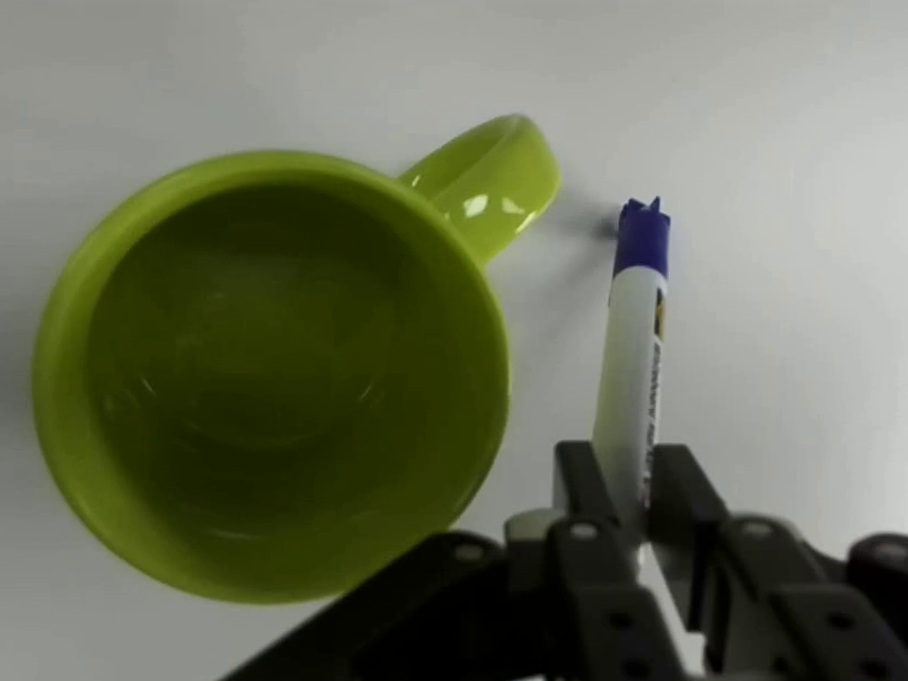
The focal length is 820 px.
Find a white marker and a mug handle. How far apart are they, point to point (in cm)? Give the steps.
White marker: at (631, 356), depth: about 18.4 cm
Mug handle: at (494, 183), depth: about 16.2 cm
Gap across the image: about 4.5 cm
Depth gap = 18.4 - 16.2 = 2.2 cm
Total distance = sqrt(gap across the image^2 + depth gap^2) = sqrt(4.5^2 + 2.2^2) = 5.0 cm
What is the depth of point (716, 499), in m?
0.14
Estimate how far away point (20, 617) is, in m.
0.23
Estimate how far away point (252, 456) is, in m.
0.22
